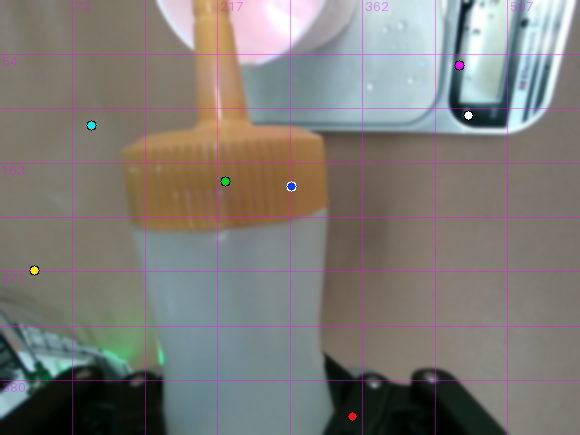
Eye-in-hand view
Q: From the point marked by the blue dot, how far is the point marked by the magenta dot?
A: About 16.4 cm
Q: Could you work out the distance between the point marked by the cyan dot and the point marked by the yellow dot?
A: About 26.3 cm
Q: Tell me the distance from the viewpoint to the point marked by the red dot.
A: About 9.3 cm
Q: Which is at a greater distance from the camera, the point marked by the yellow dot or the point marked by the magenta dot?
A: The point marked by the yellow dot
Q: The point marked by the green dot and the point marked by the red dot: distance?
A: About 7.0 cm
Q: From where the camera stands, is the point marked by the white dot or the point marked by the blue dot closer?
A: The point marked by the blue dot
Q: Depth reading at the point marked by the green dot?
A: About 7.6 cm
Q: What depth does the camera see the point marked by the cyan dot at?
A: About 33.0 cm
